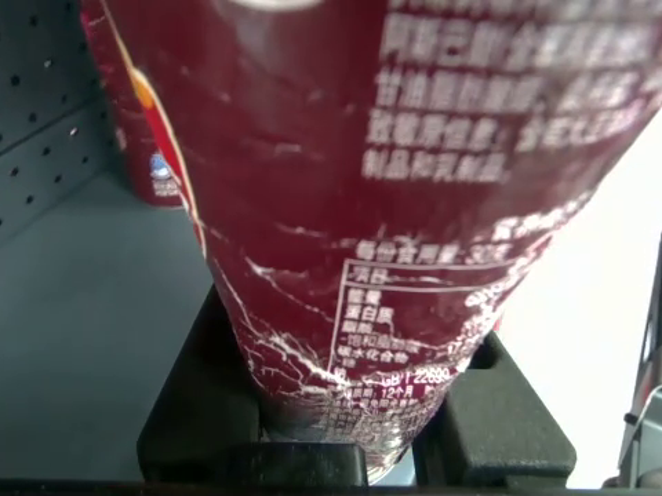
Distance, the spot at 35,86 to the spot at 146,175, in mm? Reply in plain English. Close to 83 mm.
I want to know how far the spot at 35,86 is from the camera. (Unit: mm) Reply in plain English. Its depth is about 258 mm.
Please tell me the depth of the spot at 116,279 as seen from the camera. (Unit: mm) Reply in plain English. That's 282 mm.
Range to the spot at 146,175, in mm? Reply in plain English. Maybe 283 mm.
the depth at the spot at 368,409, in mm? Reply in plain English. Somewhere near 73 mm.
